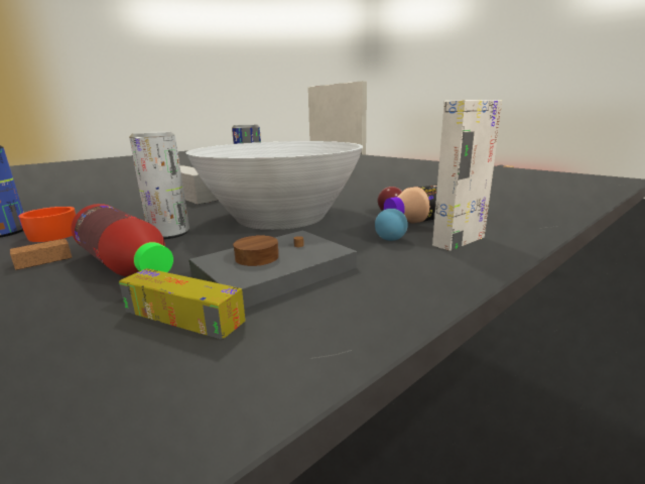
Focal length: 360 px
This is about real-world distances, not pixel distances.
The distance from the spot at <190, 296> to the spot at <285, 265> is 10.0 cm.
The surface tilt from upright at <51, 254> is 0 deg.
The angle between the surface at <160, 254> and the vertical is 0 deg.
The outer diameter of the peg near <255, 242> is 4.3 cm.
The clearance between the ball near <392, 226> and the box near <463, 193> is 3.2 cm.
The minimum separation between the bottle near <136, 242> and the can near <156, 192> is 2.6 cm.
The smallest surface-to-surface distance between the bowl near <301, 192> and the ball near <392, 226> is 7.6 cm.
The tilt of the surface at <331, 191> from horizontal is 58 deg.
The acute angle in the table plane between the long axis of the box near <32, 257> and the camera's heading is 50 deg.
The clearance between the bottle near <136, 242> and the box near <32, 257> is 0.7 cm.
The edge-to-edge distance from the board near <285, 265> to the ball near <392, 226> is 7.0 cm.
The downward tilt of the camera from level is 20 deg.
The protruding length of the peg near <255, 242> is 1.6 cm.
